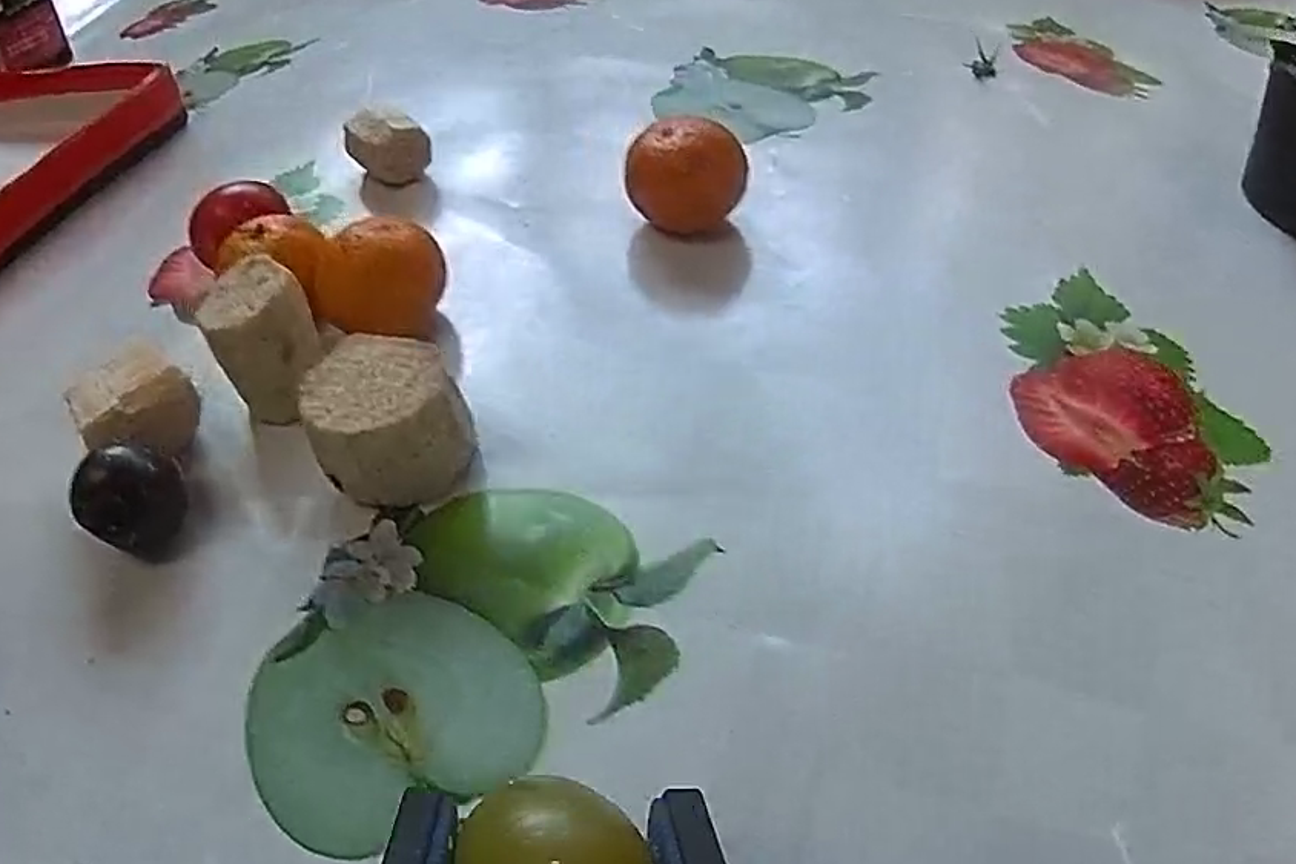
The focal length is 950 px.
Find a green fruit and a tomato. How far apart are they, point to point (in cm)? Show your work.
Green fruit: at (396, 697), depth ≈ 18.0 cm
Tomato: at (226, 206), depth ≈ 26.0 cm
Offset in the image plane ≈ 15.1 cm
Depth offset = 26.0 - 18.0 = 8.0 cm
Distance = √(offset in the image plane² + depth offset²) = √(15.1² + 8.0²) = 17.1 cm
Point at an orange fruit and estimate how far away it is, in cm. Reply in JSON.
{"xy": [687, 171], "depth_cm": 24.3}
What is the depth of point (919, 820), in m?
0.151
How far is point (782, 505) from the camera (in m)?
0.197
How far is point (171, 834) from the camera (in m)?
0.166
